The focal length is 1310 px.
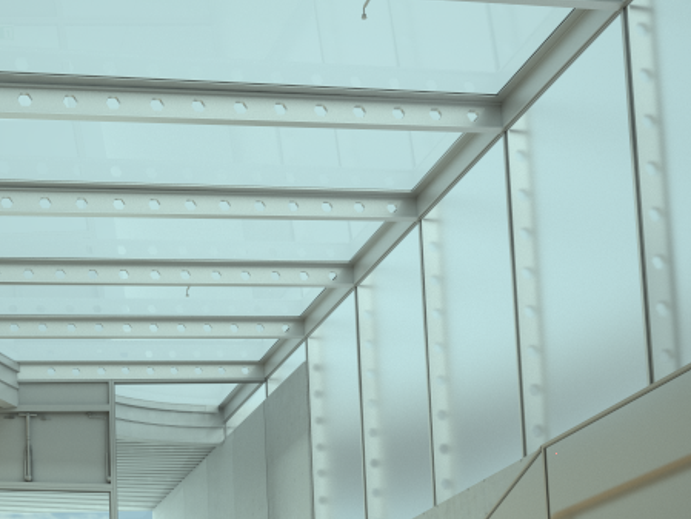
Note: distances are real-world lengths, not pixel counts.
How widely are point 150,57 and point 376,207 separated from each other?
10.4 ft

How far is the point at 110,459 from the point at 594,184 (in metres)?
8.28

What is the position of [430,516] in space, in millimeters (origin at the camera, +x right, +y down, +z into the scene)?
(733, 2136, 11044)

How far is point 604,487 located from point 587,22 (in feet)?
15.5

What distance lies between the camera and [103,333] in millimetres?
14293

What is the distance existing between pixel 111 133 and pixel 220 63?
1.24 m

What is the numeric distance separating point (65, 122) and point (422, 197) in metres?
3.35

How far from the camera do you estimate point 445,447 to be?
10978 millimetres

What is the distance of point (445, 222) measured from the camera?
11467 mm

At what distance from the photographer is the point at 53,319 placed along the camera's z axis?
46.5 ft

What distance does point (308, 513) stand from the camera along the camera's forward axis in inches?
564

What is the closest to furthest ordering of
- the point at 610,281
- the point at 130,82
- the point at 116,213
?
the point at 610,281 → the point at 130,82 → the point at 116,213

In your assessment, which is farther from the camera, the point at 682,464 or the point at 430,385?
the point at 430,385

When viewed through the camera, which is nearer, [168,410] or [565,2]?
[565,2]

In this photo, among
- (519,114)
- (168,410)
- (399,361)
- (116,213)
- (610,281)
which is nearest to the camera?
(610,281)

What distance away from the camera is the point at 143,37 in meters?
9.07

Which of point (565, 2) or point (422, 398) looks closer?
point (565, 2)

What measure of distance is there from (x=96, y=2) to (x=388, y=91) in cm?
244

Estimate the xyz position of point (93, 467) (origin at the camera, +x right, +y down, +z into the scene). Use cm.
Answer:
(-301, 240, 1547)

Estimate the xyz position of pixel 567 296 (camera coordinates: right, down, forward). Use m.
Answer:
(1.51, 0.27, 9.27)

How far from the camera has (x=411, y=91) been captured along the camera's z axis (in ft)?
33.7

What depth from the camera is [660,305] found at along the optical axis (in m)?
8.13

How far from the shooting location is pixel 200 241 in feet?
41.2
